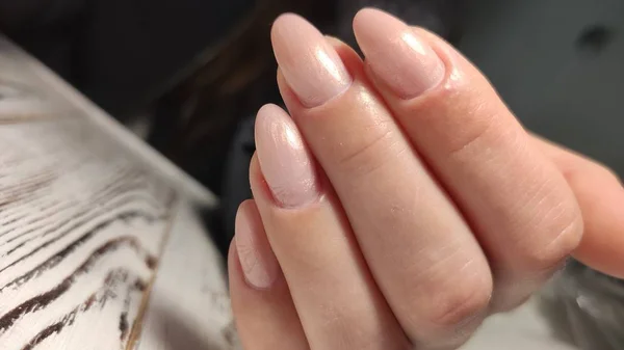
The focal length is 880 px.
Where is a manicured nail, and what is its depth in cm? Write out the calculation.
Location: (284, 158)
Edges: (265, 105), (301, 206)
Size in the image = √((301 − 265)² + (206 − 105)²) = 107 px
Real size ≈ 1.7 cm
Depth = focal length × real size / size in the image = 880 × 1.7 / 107 = 14.0 cm
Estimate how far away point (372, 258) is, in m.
0.142
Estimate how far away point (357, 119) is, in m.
0.138
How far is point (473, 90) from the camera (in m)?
0.141
